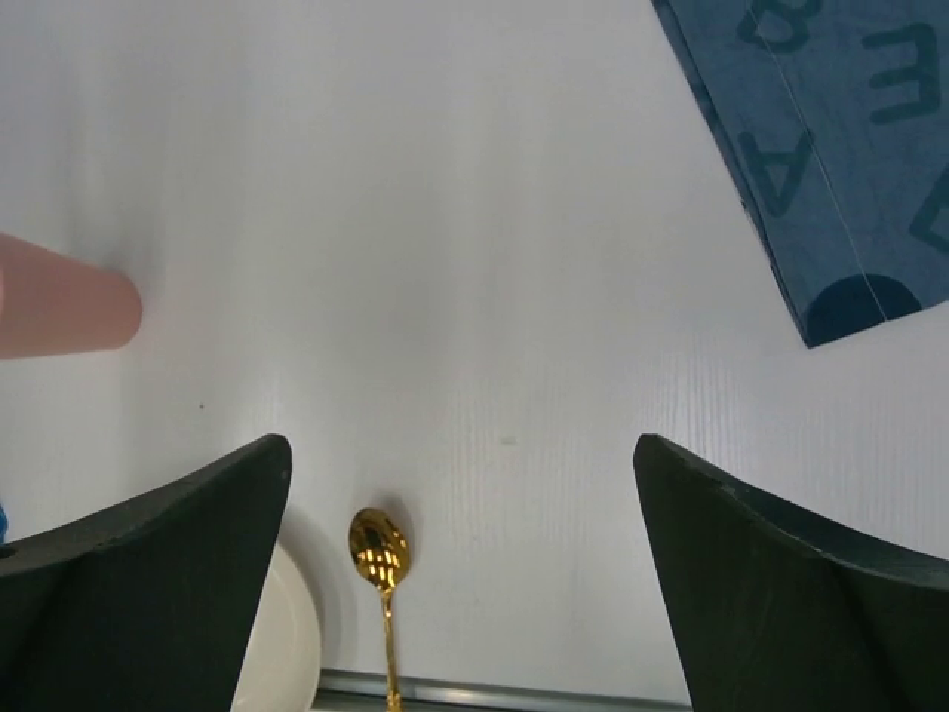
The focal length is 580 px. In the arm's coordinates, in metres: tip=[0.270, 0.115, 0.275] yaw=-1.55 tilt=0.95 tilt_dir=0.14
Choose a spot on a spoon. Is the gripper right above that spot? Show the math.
Spoon: pixel (378, 549)
Where the gripper would land: (524, 413)
Error right in the picture: about -0.099 m
Error up in the picture: about -0.094 m
Picture right, in the arm's axes = (cos(yaw), sin(yaw)) = (cos(-1.55), sin(-1.55)) = (0.021, -1.000)
Picture up, in the arm's axes = (-sin(yaw), cos(yaw)) = (1.000, 0.021)
Move = error right * picture right + error up * picture up = -0.099 * (0.021, -1.000) + (-0.094) * (1.000, 0.021) = (-0.096, 0.097) m
Goal = tip + move = (0.270, 0.115) + (-0.096, 0.097) = (0.174, 0.212) m
Length of the move = sqrt((-0.096)^2 + 0.097^2) = 0.136 m
Lined up (within 0.02 m)? 0.136 >= 0.02, so no
